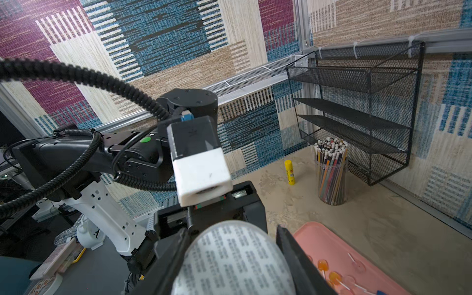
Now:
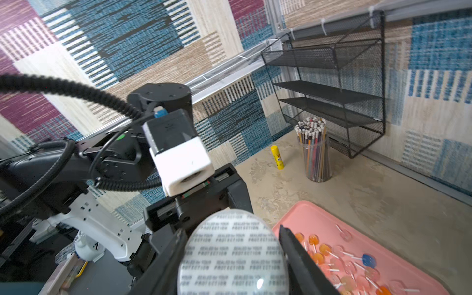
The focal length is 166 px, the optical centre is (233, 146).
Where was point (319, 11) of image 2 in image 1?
[351, 33]
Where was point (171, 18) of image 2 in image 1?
[203, 23]
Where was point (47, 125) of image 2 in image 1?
[70, 108]
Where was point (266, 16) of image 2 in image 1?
[295, 31]
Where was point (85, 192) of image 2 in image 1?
[98, 180]
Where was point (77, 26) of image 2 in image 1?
[114, 19]
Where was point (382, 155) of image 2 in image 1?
[401, 187]
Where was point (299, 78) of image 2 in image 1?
[319, 96]
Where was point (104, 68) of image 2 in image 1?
[132, 61]
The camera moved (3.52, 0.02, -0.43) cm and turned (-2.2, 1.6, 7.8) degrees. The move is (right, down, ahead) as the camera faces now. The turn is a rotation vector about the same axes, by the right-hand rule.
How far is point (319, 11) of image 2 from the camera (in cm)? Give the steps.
Same point in image 1: (351, 33)
Lens distortion: small, but non-square pixels can throw off triangulation
Depth ≈ 48.3 cm
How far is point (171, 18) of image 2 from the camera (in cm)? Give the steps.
Same point in image 1: (203, 23)
Lens distortion: small, but non-square pixels can throw off triangulation
Depth ≈ 55.6 cm
